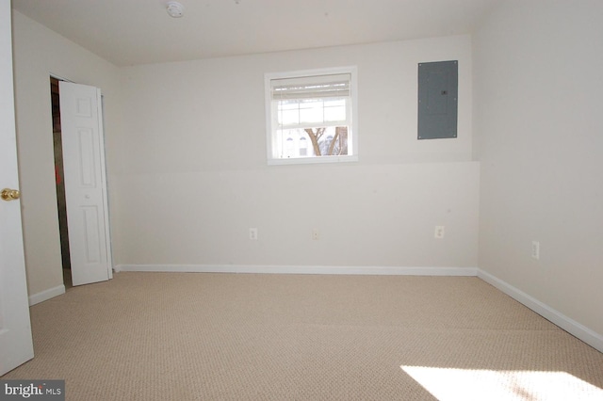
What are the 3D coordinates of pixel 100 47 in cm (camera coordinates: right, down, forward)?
(-217, -165, 291)

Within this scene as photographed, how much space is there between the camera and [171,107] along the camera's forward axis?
3273 mm

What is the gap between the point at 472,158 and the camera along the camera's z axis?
285 centimetres

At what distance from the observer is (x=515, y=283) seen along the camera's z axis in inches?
89.0

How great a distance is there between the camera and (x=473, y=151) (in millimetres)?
2848

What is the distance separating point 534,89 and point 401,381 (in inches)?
87.2

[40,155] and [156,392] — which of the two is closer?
[156,392]

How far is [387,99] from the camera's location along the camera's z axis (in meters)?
2.94

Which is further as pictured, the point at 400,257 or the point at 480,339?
the point at 400,257

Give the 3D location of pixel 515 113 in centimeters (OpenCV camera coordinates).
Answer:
(175, -71, 221)

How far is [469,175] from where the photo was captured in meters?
2.81

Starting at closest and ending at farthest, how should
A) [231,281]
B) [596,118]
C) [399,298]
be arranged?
[596,118] < [399,298] < [231,281]

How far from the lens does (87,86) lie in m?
2.85

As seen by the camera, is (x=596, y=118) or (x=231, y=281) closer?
(x=596, y=118)

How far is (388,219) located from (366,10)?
2007 mm

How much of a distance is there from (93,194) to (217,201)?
128cm

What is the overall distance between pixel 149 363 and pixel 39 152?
2.31 metres

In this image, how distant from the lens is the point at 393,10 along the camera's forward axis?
2379 millimetres

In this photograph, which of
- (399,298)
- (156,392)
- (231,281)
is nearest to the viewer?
(156,392)

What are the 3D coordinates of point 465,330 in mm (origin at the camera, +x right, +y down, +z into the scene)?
(1089, 865, 1786)

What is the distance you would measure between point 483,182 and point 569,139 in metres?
1.03

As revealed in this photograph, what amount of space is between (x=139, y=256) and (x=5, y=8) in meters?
2.59

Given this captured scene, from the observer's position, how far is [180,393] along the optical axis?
1282mm
